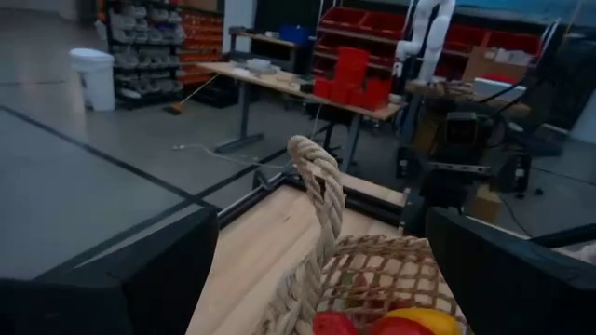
Q: Can you see if the yellow toy pepper at pixel 433,319 is left of the fingertips? True or false?
A: False.
Q: Where along the depth axis is the yellow toy pepper at pixel 433,319, counting from the camera? Round it. Use a full sentence.
A: From the viewpoint of this photo, the yellow toy pepper at pixel 433,319 is 32 cm away.
Q: camera view, up or down, to get the fingers pointed at the yellow toy pepper at pixel 433,319
Use a full sentence.
A: In the wrist camera image, pointing straight at the yellow toy pepper at pixel 433,319 requires the gripper to move down.
